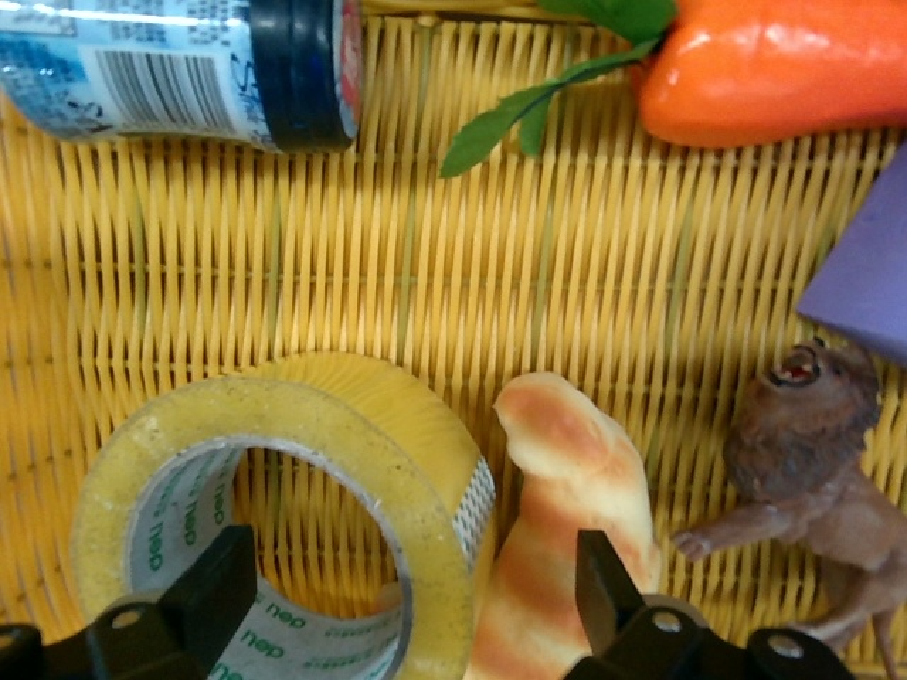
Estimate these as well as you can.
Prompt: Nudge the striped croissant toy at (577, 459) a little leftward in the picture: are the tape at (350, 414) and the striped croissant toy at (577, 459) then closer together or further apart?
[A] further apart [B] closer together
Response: B

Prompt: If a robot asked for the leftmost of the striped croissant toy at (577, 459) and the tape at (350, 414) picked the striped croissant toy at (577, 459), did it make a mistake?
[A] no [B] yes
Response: B

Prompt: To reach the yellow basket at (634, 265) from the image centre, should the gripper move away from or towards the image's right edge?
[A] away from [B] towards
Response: B

